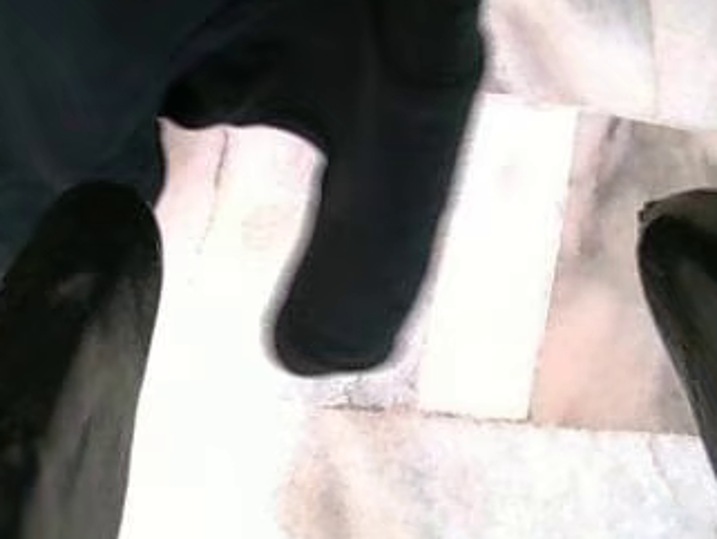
Depth of the point at (282, 435) from the viewer (centimetres)? Round it. 77 centimeters
For my depth test, please say which of the point at (336, 473) and the point at (604, 128) is the farther object. the point at (604, 128)
The point at (336, 473) and the point at (392, 524): distance (centimetres)? Round it. 6 centimeters
In this picture, how far from the camera is the point at (700, 352) (centimetres)? Round it. 9 centimeters
Would you say the point at (392, 524) sits under 30 centimeters away from the camera? no
What's the depth of the point at (488, 524) in this frame (centimetres)? Round it. 84 centimeters
